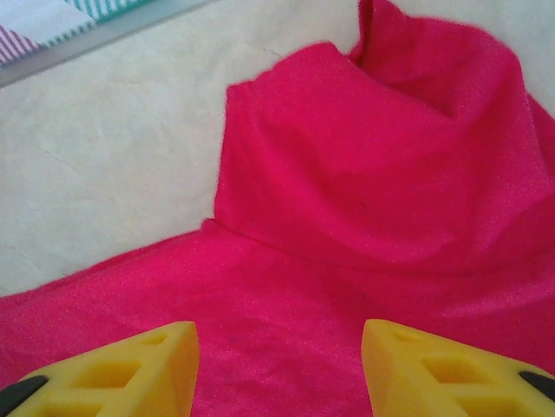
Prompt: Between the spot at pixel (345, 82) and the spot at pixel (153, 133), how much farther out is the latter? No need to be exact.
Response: about 0.08 metres

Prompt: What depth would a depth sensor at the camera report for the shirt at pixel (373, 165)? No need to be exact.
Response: about 0.20 metres

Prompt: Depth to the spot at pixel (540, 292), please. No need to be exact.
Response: about 0.16 metres

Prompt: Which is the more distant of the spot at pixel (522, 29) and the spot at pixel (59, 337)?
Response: the spot at pixel (59, 337)

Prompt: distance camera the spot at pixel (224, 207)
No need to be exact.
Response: about 0.24 metres

